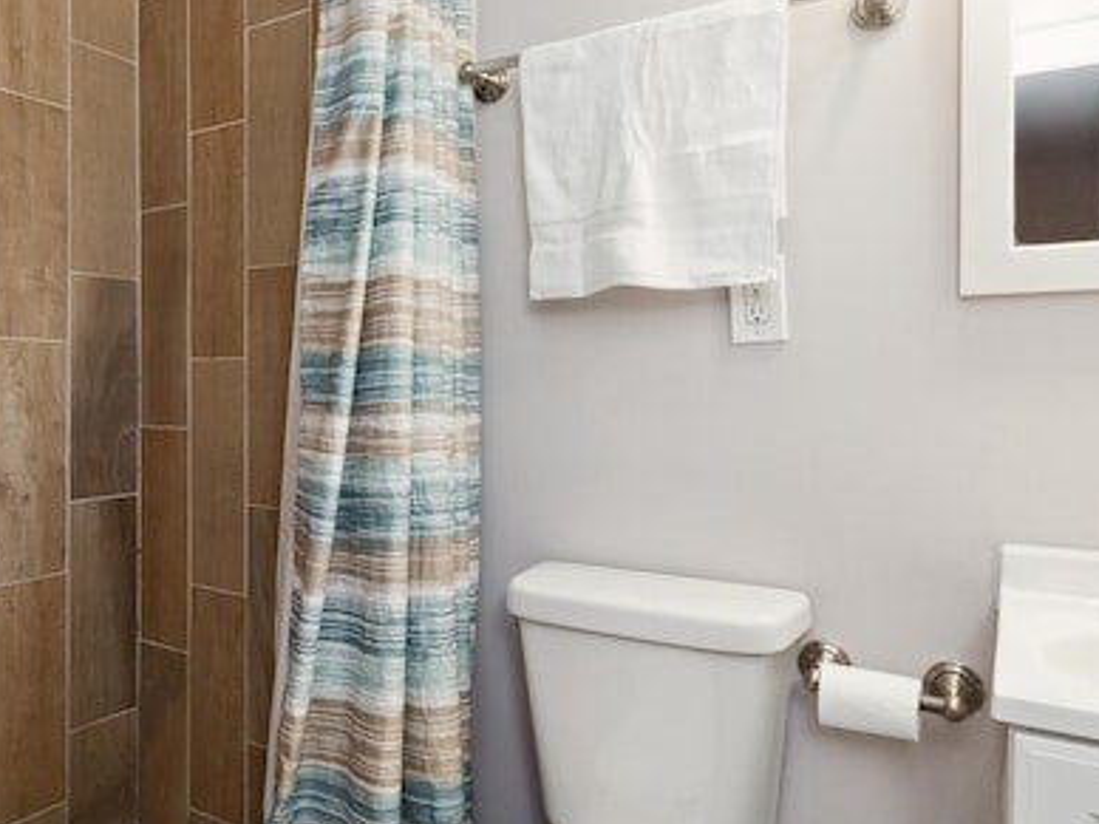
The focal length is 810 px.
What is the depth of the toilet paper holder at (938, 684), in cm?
108.0
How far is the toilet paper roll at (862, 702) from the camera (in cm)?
106.9
